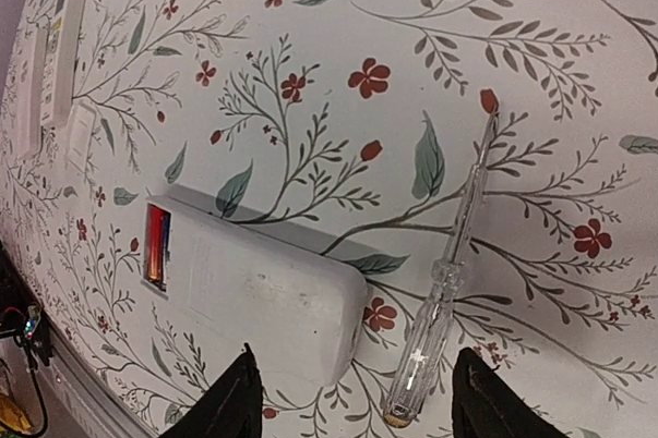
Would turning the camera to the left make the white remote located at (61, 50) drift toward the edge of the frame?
No.

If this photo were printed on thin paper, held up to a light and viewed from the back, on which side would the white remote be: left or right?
Right.

